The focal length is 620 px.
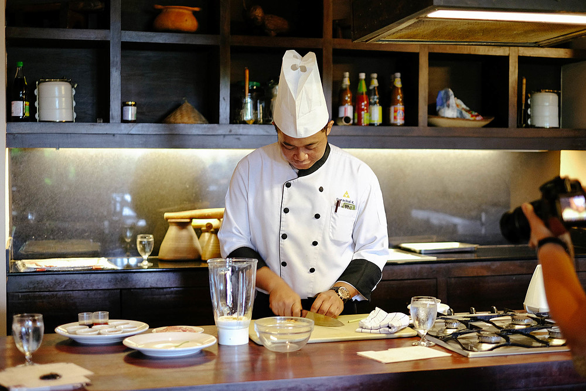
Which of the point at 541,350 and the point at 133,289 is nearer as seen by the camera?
the point at 541,350

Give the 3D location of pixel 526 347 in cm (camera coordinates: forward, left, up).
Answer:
(170, -64, -41)

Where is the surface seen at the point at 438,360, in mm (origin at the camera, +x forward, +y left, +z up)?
(1591, -371, -421)

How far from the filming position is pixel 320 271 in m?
2.43

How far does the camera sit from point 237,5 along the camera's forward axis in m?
3.64

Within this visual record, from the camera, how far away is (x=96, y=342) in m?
1.73

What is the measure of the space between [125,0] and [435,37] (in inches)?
81.2

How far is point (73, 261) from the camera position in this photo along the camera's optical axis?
10.8 ft

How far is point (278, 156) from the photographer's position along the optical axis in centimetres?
251

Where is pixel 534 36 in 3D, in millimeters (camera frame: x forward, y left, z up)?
(2096, -812, 535)

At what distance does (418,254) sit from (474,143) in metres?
0.74

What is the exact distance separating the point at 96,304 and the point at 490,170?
2.59 meters

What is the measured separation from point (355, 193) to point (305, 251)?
31 centimetres

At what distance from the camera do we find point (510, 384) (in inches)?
61.6

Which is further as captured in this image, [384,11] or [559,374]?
[384,11]

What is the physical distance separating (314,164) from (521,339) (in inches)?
40.9

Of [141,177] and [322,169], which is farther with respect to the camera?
[141,177]

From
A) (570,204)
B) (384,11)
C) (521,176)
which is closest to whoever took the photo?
(570,204)

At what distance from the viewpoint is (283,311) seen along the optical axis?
6.69 feet

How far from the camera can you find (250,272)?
171 centimetres

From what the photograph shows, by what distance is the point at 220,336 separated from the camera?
5.71 ft

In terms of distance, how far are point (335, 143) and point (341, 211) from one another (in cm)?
110

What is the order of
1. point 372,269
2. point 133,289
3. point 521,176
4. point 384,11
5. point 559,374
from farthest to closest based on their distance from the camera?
point 521,176, point 133,289, point 372,269, point 384,11, point 559,374
